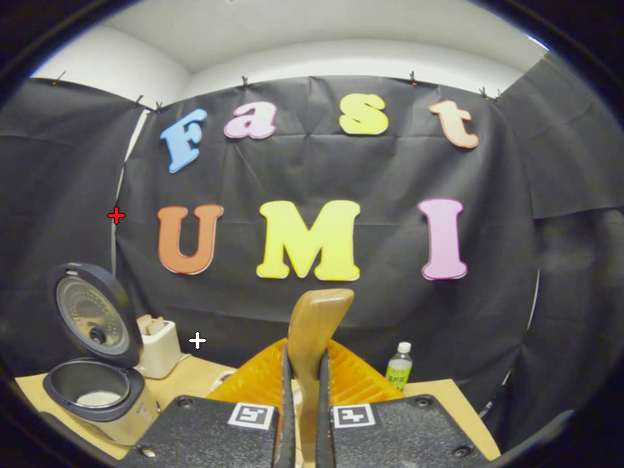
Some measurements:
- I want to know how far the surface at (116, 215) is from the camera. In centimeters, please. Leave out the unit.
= 78.7
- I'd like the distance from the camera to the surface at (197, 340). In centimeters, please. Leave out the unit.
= 72.4
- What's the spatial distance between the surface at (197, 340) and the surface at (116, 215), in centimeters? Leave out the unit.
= 73.5
